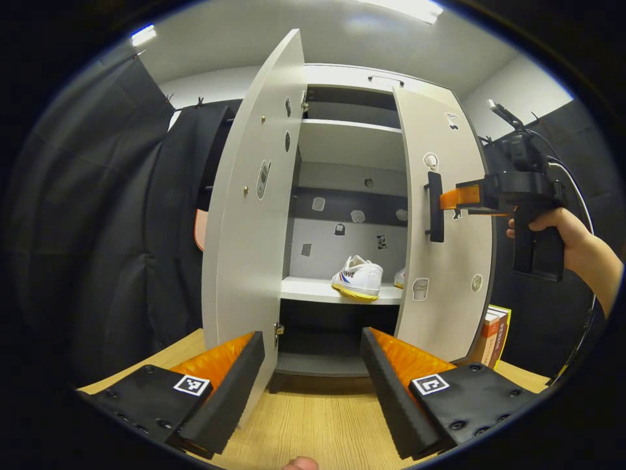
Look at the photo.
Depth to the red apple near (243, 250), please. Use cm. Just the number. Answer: Not found.
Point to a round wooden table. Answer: Round wooden table not found.
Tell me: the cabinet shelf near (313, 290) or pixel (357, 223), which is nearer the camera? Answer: cabinet shelf near (313, 290)
